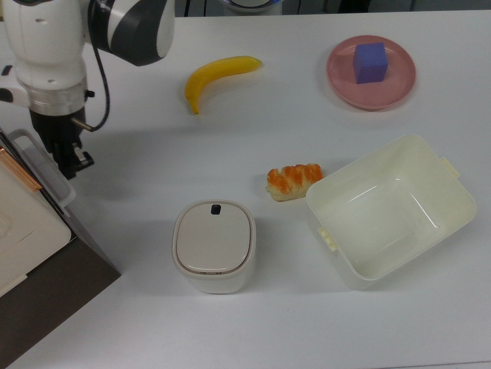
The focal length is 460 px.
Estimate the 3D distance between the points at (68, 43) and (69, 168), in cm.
24.5
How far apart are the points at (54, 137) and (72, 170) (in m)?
0.080
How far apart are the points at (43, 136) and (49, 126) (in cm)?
2.7
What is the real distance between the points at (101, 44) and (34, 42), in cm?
10.1
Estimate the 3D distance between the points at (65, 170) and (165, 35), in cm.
31.0
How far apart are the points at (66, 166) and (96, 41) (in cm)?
23.1
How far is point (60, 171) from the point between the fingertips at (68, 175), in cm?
1.8
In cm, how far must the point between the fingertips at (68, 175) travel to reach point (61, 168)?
2.4
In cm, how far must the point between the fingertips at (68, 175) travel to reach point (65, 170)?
2.6
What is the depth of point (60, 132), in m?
0.654
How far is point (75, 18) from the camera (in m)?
0.542
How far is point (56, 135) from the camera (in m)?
0.656
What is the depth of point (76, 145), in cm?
69.3
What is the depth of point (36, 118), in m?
0.638
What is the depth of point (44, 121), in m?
0.634
